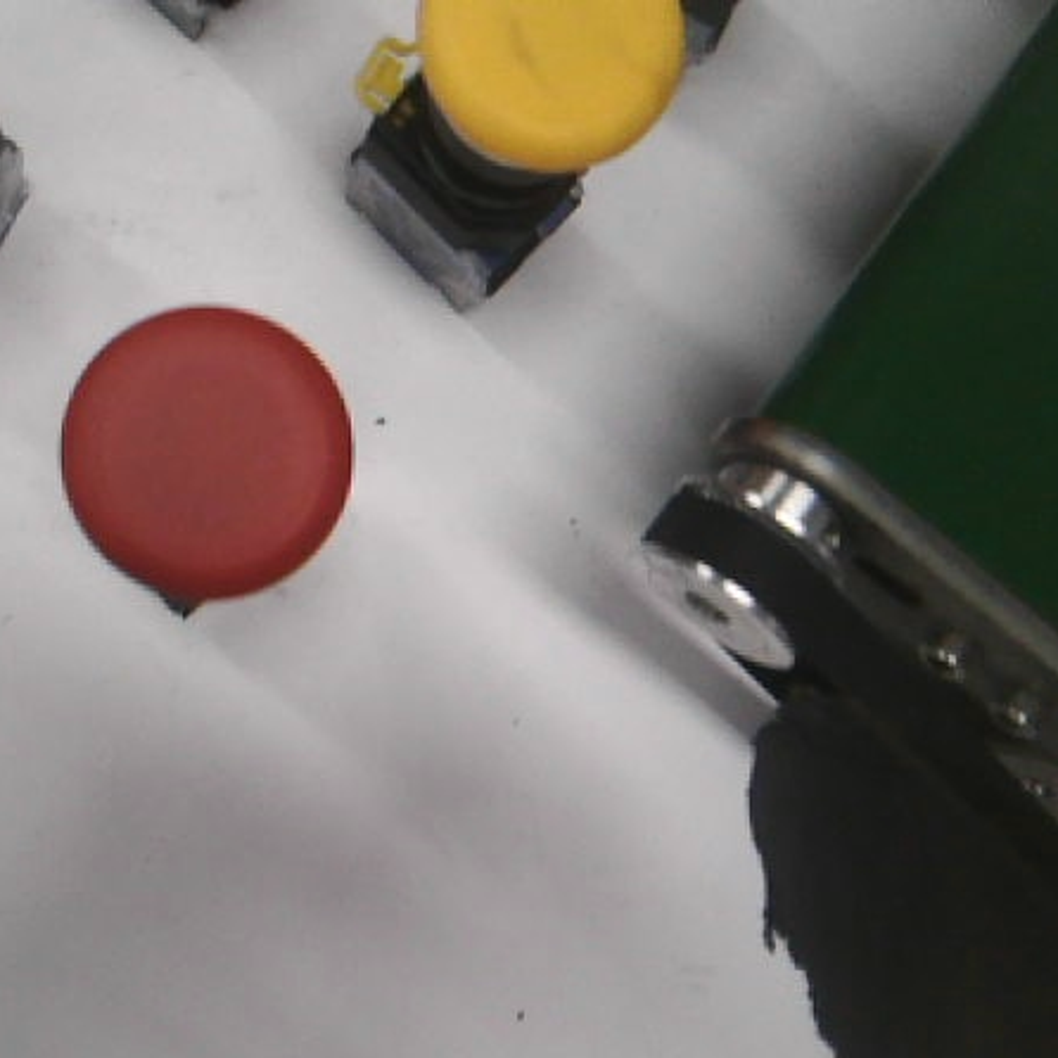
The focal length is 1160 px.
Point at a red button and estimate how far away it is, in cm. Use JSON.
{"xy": [207, 432], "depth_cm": 15.1}
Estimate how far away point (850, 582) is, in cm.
16.8
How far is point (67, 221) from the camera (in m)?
0.226
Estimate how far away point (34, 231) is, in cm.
22.5
